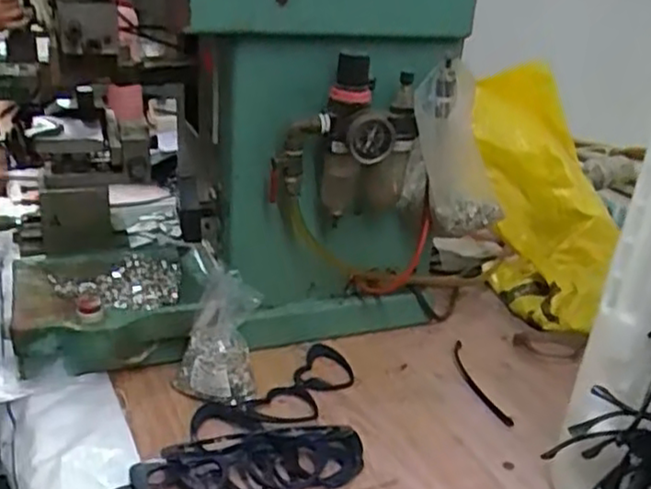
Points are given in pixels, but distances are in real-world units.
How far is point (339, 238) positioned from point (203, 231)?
0.159 metres

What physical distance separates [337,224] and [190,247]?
177 mm

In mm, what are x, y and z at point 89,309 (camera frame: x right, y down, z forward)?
(-204, 56, 600)

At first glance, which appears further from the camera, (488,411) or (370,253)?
(370,253)

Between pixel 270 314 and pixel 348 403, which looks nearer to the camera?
pixel 348 403

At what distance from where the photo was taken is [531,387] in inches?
26.27

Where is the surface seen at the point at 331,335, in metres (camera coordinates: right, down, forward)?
(0.006, 0.095, 0.729)

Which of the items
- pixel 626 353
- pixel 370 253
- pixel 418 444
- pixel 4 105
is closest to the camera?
pixel 626 353

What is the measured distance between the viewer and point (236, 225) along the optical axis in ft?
2.247

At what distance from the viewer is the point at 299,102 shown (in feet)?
2.106

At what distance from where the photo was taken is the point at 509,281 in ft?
2.826

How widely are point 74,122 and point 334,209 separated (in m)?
0.328

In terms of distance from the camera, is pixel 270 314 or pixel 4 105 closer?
pixel 270 314

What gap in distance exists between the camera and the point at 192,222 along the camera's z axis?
739 millimetres

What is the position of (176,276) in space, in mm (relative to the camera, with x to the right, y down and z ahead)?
(-155, 33, 721)

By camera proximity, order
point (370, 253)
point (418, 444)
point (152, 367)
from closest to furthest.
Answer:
1. point (418, 444)
2. point (152, 367)
3. point (370, 253)

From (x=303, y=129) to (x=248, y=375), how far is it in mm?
221

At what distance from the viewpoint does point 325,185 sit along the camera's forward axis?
0.639 meters

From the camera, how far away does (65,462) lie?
0.532 metres

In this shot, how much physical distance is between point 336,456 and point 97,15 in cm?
48.9

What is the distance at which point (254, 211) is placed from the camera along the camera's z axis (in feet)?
2.176

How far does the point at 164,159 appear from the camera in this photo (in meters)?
1.146

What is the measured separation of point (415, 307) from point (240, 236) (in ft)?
0.685
